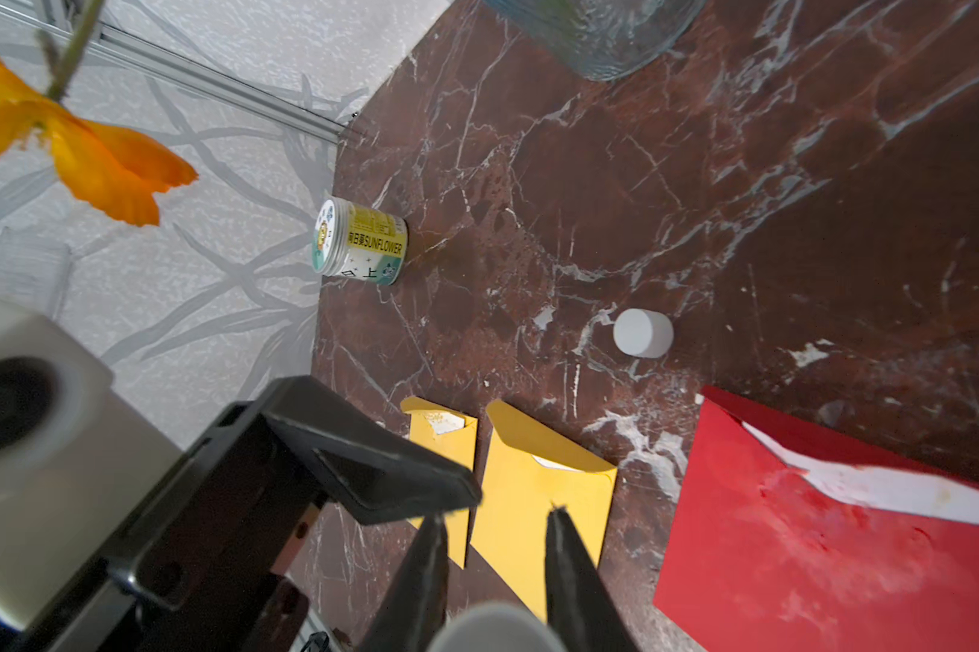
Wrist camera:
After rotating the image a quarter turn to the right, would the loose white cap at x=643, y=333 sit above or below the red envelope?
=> Above
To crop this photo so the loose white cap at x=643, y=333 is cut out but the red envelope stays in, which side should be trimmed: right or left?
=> Left
